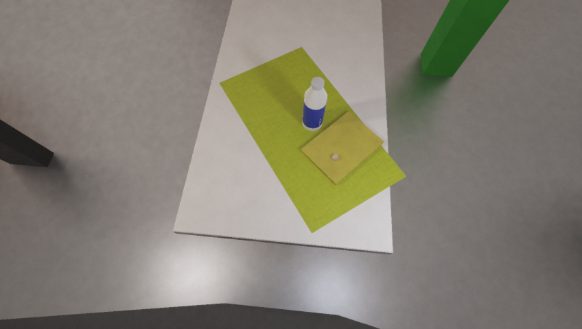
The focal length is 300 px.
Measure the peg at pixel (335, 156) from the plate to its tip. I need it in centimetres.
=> 0.7 centimeters
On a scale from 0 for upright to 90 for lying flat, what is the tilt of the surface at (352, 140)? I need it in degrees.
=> 90°
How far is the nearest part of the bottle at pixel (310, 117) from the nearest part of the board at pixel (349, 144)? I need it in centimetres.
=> 1.7 centimeters
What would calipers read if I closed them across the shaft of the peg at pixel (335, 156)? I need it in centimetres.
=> 1.7 centimeters
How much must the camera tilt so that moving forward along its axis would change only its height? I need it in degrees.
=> 24°
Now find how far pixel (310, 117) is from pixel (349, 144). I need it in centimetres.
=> 13.1 centimeters
